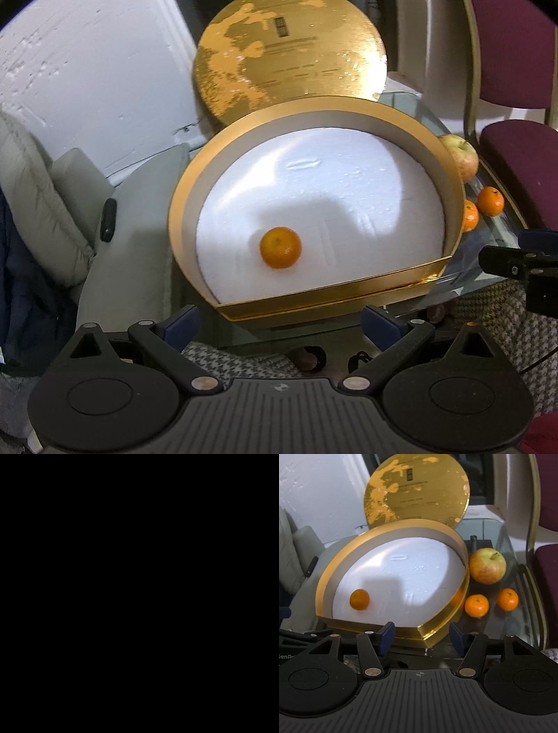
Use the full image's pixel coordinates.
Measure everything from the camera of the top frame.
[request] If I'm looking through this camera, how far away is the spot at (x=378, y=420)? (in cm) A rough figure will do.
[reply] ~4cm
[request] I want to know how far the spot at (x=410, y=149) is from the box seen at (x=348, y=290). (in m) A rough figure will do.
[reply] ~0.26m
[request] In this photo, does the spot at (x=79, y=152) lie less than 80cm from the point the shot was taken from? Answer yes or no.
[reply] yes
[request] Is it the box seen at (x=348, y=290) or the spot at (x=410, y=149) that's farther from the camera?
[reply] the spot at (x=410, y=149)
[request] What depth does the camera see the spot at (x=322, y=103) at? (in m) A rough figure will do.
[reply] ~0.38m
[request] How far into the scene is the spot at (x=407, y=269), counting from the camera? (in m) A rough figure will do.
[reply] ~0.21m
